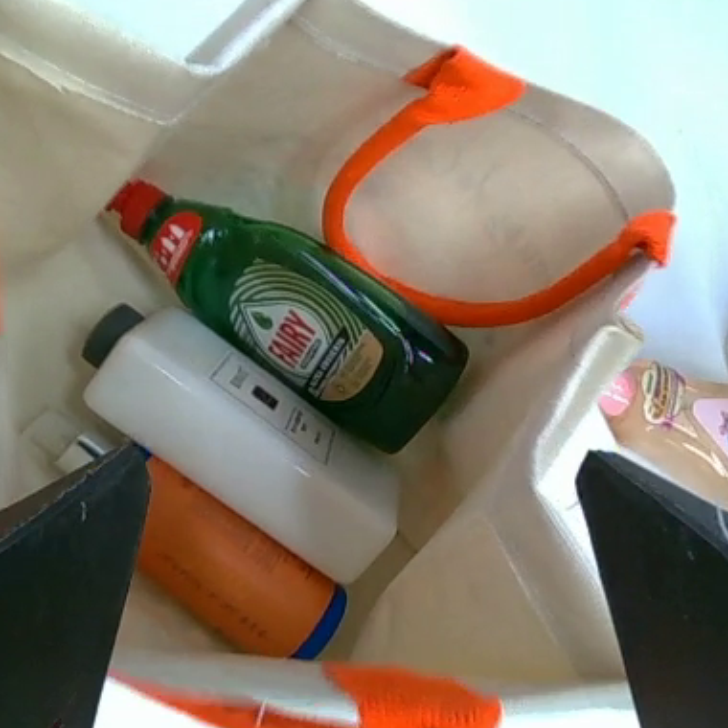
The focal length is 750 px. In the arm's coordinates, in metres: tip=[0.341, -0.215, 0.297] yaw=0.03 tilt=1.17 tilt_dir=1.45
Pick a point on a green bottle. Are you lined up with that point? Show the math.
Green bottle: pixel (307, 320)
Where the gripper would land if it went straight down: (201, 541)
Gap right in the picture ≈ 0.042 m
Gap up in the picture ≈ 0.112 m
Picture right, in the arm's axes = (cos(yaw), sin(yaw)) = (cos(0.03), sin(0.03)) = (1.000, 0.030)
Picture up, in the arm's axes = (-sin(yaw), cos(yaw)) = (-0.030, 1.000)
Move = gap right * picture right + gap up * picture up = 0.042 * (1.000, 0.030) + 0.112 * (-0.030, 1.000) = (0.039, 0.113) m
New position = tip + move = (0.341, -0.215) + (0.039, 0.113) = (0.380, -0.102) m
Distance to move = sqrt(0.039^2 + 0.113^2) = 0.120 m
Lined up (within 0.02 m)? 0.120 >= 0.02, so no
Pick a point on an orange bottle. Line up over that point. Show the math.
Orange bottle: pixel (232, 571)
Where the gripper would land if it went straight down: (201, 541)
Gap right in the picture ≈ 0.017 m
Gap up in the picture ≈ -0.015 m
Picture right, in the arm's axes = (cos(yaw), sin(yaw)) = (cos(0.03), sin(0.03)) = (1.000, 0.030)
Picture up, in the arm's axes = (-sin(yaw), cos(yaw)) = (-0.030, 1.000)
Move = gap right * picture right + gap up * picture up = 0.017 * (1.000, 0.030) + (-0.015) * (-0.030, 1.000) = (0.017, -0.014) m
New position = tip + move = (0.341, -0.215) + (0.017, -0.014) = (0.358, -0.229) m
Distance to move = sqrt(0.017^2 + (-0.014)^2) = 0.022 m
Already lined up (within 0.02 m)? 0.022 >= 0.02, so no
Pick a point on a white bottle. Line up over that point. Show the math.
White bottle: pixel (240, 437)
Where the gripper would land if it went straight down: (201, 541)
Gap right in the picture ≈ 0.012 m
Gap up in the picture ≈ 0.049 m
Picture right, in the arm's axes = (cos(yaw), sin(yaw)) = (cos(0.03), sin(0.03)) = (1.000, 0.030)
Picture up, in the arm's axes = (-sin(yaw), cos(yaw)) = (-0.030, 1.000)
Move = gap right * picture right + gap up * picture up = 0.012 * (1.000, 0.030) + 0.049 * (-0.030, 1.000) = (0.011, 0.049) m
New position = tip + move = (0.341, -0.215) + (0.011, 0.049) = (0.352, -0.166) m
Distance to move = sqrt(0.011^2 + 0.049^2) = 0.050 m
Already lined up (within 0.02 m)? 0.050 >= 0.02, so no
